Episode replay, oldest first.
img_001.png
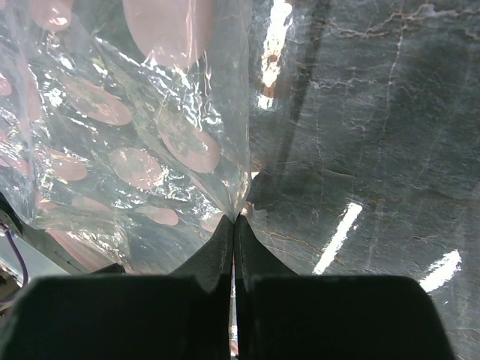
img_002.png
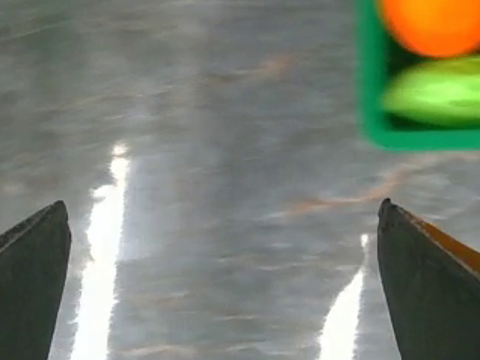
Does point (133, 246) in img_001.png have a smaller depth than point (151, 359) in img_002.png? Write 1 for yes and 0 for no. 1
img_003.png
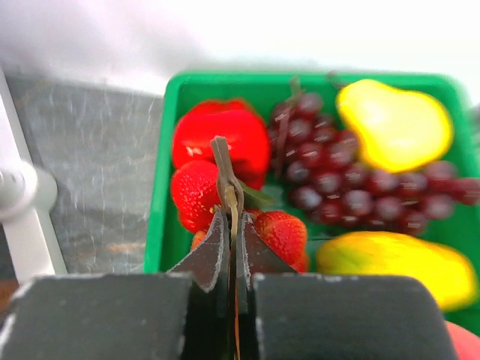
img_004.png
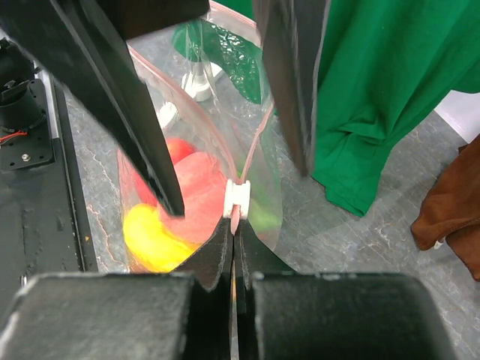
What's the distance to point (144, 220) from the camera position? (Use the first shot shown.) 8.9in
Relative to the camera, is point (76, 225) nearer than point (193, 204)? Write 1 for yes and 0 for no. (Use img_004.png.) 0
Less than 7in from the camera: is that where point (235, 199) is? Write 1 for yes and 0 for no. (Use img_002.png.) 0
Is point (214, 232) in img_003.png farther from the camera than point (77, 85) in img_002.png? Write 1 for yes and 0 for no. 0
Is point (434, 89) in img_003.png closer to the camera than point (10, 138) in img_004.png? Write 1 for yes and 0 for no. 1
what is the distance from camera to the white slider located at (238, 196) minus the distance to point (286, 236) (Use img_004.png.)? -12.5in
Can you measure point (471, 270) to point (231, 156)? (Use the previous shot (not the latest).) 7.5in
